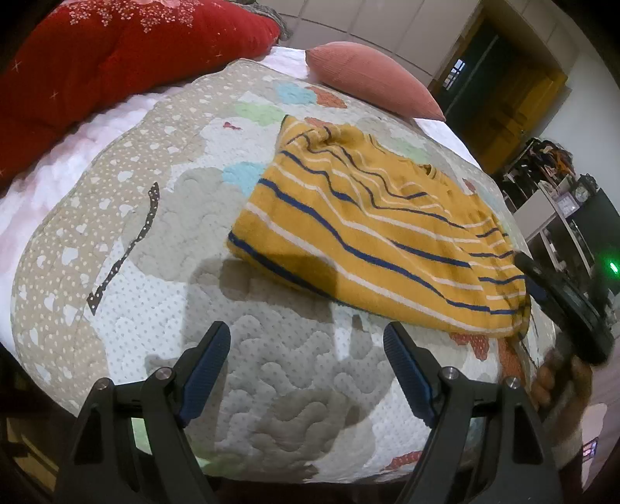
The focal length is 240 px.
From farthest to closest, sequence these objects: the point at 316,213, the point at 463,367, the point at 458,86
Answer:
the point at 458,86
the point at 463,367
the point at 316,213

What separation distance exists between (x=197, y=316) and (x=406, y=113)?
0.702 meters

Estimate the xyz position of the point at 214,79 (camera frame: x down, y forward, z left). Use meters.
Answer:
(-0.348, 0.336, 0.178)

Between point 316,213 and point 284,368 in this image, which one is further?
point 316,213

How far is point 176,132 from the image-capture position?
0.223m

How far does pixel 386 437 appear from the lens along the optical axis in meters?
0.129

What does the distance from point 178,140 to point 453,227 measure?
1.119 feet

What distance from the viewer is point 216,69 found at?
0.363 m

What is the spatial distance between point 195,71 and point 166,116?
200mm

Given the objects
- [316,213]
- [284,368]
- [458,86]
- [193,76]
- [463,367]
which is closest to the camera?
[284,368]

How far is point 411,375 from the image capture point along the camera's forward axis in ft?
0.259

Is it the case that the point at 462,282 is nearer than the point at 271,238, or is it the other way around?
the point at 271,238

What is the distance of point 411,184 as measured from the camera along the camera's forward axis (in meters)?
0.249

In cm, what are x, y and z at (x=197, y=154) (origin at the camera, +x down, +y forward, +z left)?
(-11.0, 21.3, 11.5)

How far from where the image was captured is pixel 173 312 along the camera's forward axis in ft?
0.410

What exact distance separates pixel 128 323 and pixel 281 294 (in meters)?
0.103

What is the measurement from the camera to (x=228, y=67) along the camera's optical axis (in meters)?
0.379

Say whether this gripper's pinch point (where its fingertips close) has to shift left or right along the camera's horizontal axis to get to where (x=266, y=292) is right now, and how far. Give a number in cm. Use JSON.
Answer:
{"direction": "left", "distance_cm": 2.6}

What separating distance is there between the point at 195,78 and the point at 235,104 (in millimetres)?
162

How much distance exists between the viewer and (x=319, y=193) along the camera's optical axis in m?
0.161

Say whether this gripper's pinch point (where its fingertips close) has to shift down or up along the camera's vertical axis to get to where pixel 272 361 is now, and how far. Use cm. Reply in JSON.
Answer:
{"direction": "down", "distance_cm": 2.5}

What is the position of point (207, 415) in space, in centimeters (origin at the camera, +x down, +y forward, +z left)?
(8.8, 10.5, 5.6)

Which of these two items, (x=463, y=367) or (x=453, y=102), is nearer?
(x=463, y=367)

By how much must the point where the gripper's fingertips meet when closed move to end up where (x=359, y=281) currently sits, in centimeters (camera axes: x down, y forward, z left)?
(-2.0, 2.7, -3.6)

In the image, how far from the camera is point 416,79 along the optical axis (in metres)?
0.485

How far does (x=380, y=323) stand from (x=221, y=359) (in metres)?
0.121

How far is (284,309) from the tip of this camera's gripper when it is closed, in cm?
2.6
